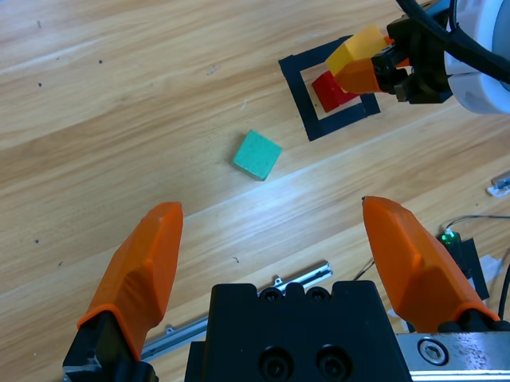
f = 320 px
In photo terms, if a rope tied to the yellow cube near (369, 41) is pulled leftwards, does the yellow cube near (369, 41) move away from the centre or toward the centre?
toward the centre
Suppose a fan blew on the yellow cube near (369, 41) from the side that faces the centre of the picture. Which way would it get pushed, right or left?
right
